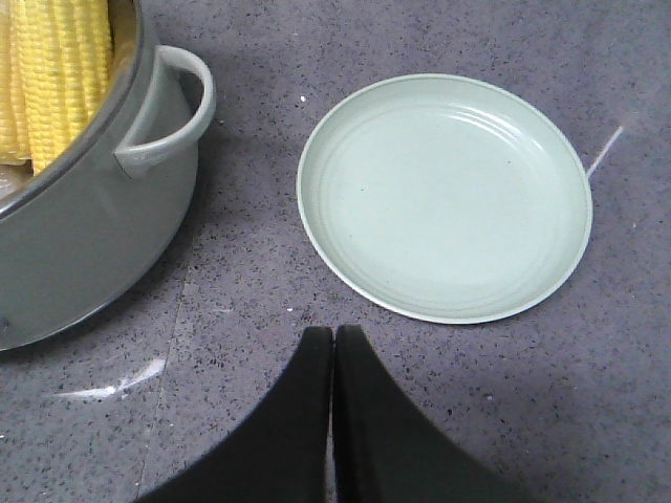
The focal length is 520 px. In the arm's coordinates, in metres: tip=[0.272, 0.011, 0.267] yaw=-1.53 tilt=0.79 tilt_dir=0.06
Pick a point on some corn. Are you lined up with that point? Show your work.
Corn: pixel (64, 41)
Spot straight below the gripper: (338, 426)
Gap right in the image ≈ -0.138 m
Gap up in the image ≈ 0.171 m
Image right, in the arm's axes = (cos(yaw), sin(yaw)) = (cos(-1.53), sin(-1.53)) = (0.041, -0.999)
Image up, in the arm's axes = (-sin(yaw), cos(yaw)) = (0.999, 0.041)
Move = gap right · image right + gap up · image up = -0.138 · (0.041, -0.999) + 0.171 · (0.999, 0.041) = (0.165, 0.145) m
Target = tip + move = (0.272, 0.011) + (0.165, 0.145) = (0.437, 0.156) m
Length of the move = √(0.165² + 0.145²) = 0.220 m
Lined up (within 0.02 m)? 0.220 ≥ 0.02, so no
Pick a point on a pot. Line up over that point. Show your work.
Pot: pixel (85, 225)
Spot straight below the gripper: (338, 426)
Gap right in the image ≈ -0.124 m
Gap up in the image ≈ 0.085 m
Image right, in the arm's axes = (cos(yaw), sin(yaw)) = (cos(-1.53), sin(-1.53)) = (0.041, -0.999)
Image up, in the arm's axes = (-sin(yaw), cos(yaw)) = (0.999, 0.041)
Move = gap right · image right + gap up · image up = -0.124 · (0.041, -0.999) + 0.085 · (0.999, 0.041) = (0.080, 0.127) m
Target = tip + move = (0.272, 0.011) + (0.080, 0.127) = (0.352, 0.138) m
Length of the move = √(0.080² + 0.127²) = 0.150 m
Lined up before the move (within 0.02 m)? 0.150 ≥ 0.02, so no
